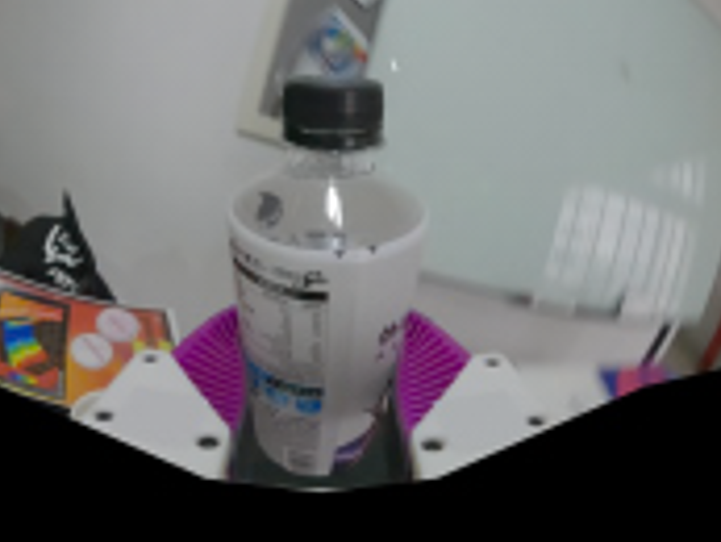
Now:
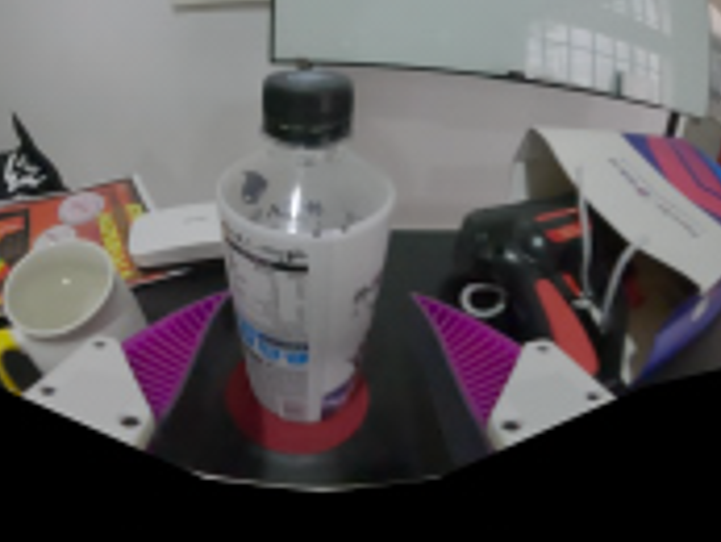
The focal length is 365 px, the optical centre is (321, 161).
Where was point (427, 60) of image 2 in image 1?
[450, 272]
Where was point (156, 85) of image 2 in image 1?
[202, 193]
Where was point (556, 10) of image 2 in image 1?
[581, 237]
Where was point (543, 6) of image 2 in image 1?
[571, 234]
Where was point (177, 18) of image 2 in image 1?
[238, 145]
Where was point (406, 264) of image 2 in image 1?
[374, 457]
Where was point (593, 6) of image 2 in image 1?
[618, 232]
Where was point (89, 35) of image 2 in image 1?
[153, 120]
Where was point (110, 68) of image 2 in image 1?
[163, 160]
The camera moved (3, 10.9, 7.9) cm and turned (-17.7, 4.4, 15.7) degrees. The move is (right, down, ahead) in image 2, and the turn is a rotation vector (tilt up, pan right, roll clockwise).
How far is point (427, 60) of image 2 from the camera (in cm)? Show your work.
In image 1: (450, 272)
Lens distortion: too large to triangulate
Depth ≈ 56.7 cm
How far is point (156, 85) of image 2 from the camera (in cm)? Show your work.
In image 1: (202, 193)
Lens distortion: too large to triangulate
Depth ≈ 104.5 cm
